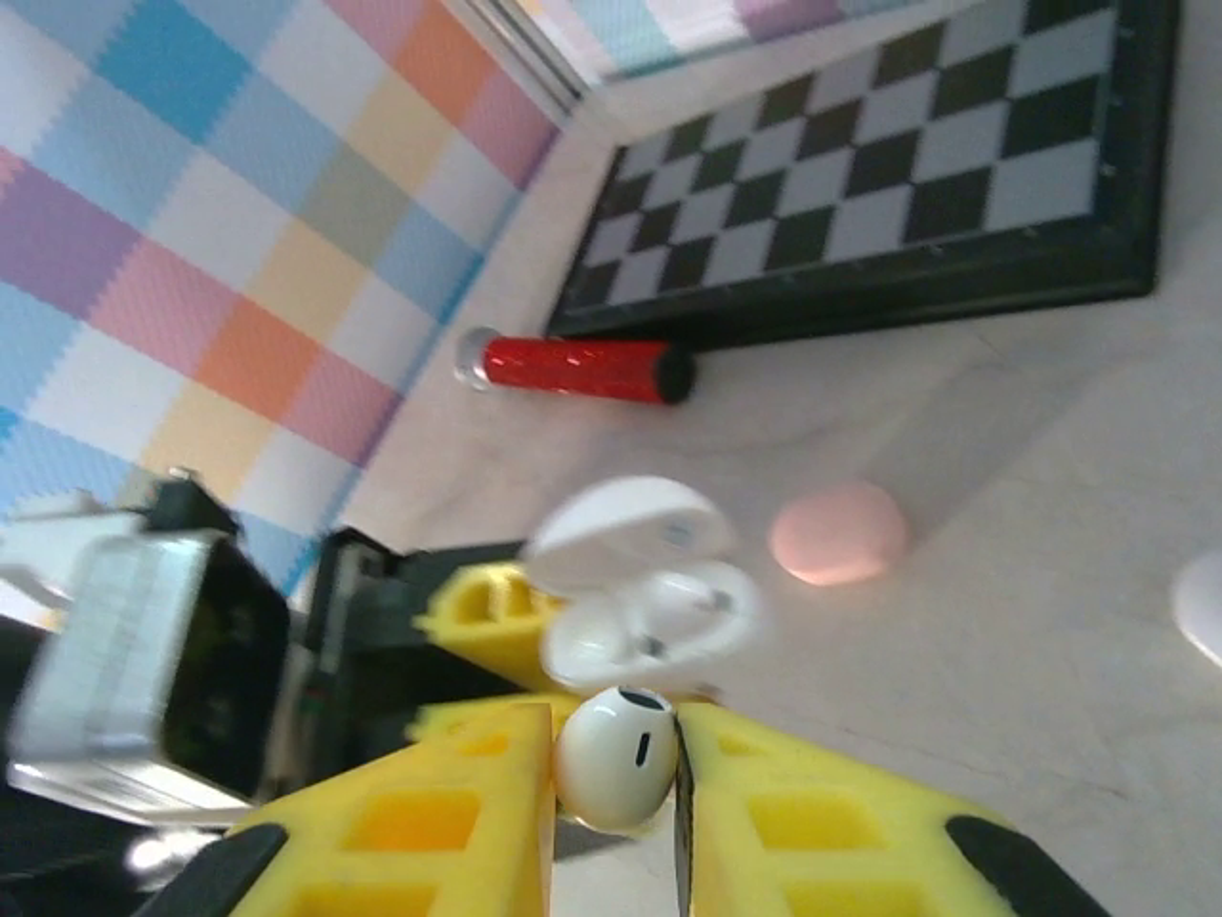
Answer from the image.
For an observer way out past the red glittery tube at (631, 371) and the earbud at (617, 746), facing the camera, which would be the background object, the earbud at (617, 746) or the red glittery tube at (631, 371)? the earbud
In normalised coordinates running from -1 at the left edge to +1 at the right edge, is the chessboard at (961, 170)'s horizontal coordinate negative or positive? positive
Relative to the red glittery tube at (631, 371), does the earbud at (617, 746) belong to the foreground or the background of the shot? the foreground
